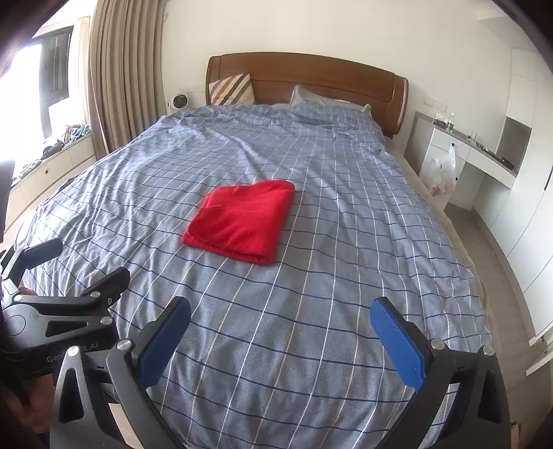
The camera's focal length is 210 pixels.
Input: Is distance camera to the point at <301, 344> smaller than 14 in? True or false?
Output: True
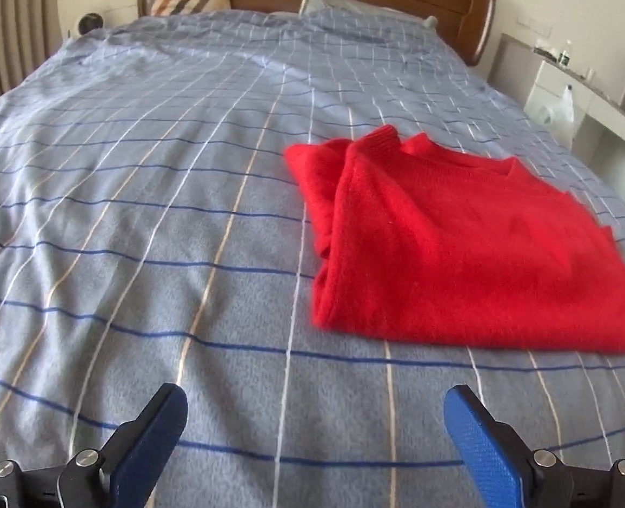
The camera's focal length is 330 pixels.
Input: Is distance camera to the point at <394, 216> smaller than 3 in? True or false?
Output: False
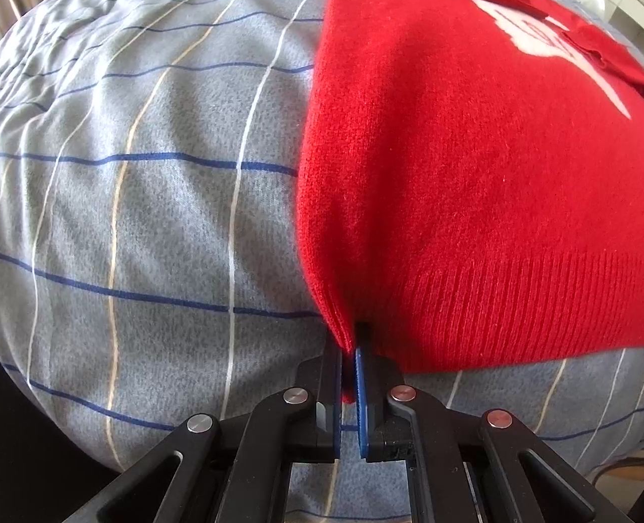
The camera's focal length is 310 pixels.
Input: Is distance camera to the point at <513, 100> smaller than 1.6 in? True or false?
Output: False
